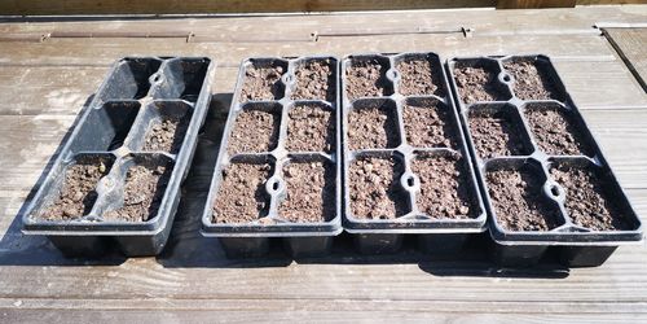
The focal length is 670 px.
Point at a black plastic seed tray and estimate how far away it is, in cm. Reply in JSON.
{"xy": [404, 157], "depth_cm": 66.6}
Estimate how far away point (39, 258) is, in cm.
63.4
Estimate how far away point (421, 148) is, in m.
0.672
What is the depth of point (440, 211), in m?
0.617
